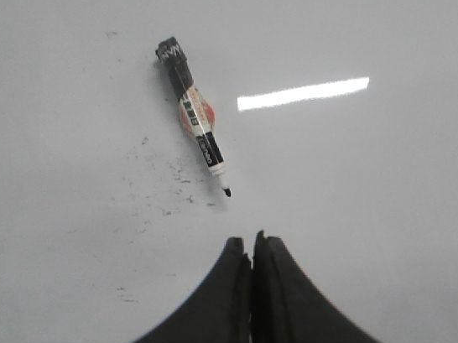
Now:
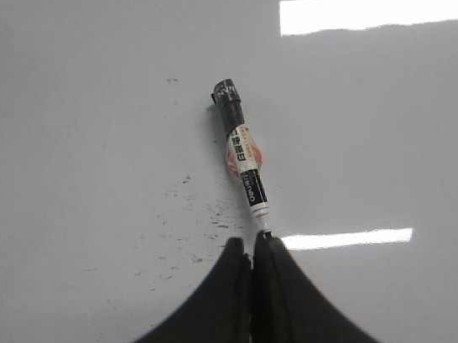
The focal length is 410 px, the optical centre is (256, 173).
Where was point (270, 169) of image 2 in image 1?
[223, 123]
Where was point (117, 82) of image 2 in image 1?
[52, 43]
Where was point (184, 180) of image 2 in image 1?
[143, 141]
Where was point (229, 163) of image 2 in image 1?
[183, 123]
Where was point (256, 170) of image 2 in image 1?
[210, 133]
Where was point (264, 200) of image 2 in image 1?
[221, 160]
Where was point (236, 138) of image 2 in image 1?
[188, 103]
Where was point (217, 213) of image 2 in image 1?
[178, 170]
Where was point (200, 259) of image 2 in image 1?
[168, 212]
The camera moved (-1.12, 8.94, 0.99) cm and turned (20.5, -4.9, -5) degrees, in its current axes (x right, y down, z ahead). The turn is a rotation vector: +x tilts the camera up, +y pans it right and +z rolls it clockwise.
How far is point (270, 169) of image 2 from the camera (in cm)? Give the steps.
Same point in image 1: (223, 123)
Lens distortion: small
Without the rotation = (223, 123) rotated by (-20.5, 4.9, 5) degrees = (256, 270)
Parallax in y = 270 - 169 = 101 px
Pixels from centre = 270 - 173 = 97 px
Depth = (focal length * move down - pixels from centre * move ahead) / parallax = (410 * 8.94 - 97 * 0.99) / 101 = (3665.4 - 96.03) / 101 = 3569.37 / 101 = 35.3 cm
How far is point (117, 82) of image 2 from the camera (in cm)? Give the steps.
Same point in image 1: (52, 43)
Lens distortion: small
Without the rotation = (52, 43) rotated by (-20.5, 4.9, 5) degrees = (108, 181)
Parallax in y = 181 - 82 = 99 px
Pixels from centre = 181 - 173 = 8 px
Depth = (focal length * move down - pixels from centre * move ahead) / parallax = (410 * 8.94 - 8 * 0.99) / 99 = (3665.4 - 7.92) / 99 = 3657.48 / 99 = 36.9 cm
